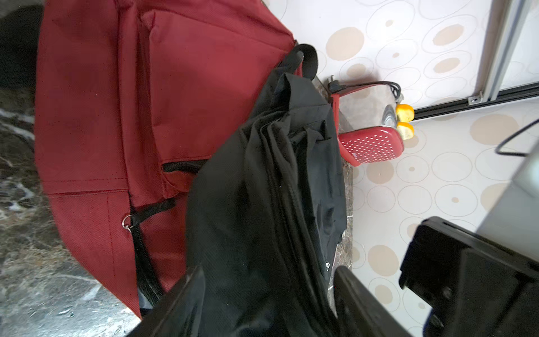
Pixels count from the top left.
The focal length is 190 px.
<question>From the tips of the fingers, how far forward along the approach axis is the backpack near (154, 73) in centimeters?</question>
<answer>15.1</answer>
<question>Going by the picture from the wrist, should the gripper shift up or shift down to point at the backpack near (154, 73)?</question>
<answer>up</answer>
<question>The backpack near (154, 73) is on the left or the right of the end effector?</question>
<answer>left</answer>
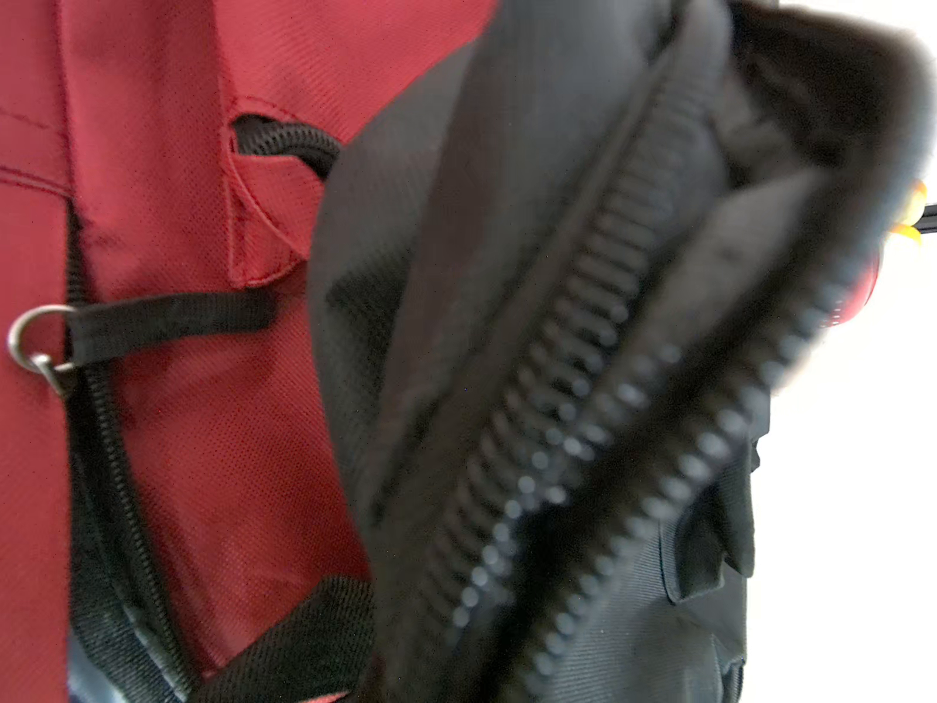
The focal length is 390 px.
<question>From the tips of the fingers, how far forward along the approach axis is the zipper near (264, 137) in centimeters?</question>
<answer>4.0</answer>
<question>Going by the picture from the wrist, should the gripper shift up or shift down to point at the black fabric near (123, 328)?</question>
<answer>up</answer>
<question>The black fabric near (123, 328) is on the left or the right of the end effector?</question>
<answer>left</answer>
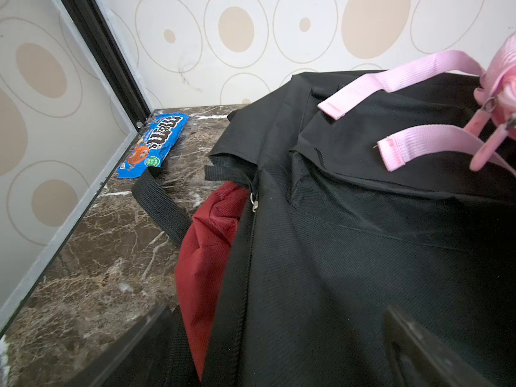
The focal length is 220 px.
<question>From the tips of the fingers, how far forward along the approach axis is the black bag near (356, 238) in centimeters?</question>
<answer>4.9</answer>
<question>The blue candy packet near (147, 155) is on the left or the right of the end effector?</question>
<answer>left</answer>
